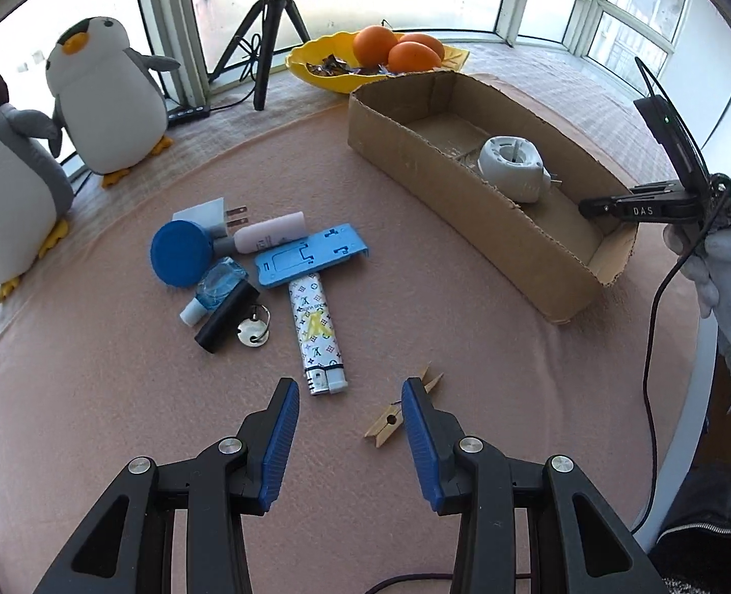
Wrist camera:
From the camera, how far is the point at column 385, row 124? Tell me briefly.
Depth: 21.8 centimeters.
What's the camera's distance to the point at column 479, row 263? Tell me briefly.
Estimated at 23.3 centimeters.
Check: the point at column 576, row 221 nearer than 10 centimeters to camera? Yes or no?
No.
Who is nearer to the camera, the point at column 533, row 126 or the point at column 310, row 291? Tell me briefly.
The point at column 310, row 291.
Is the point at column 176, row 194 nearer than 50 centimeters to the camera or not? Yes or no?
Yes.
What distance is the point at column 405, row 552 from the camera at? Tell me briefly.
It's roughly 13.6 centimeters from the lens.
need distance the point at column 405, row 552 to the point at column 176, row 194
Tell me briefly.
34.5 centimeters
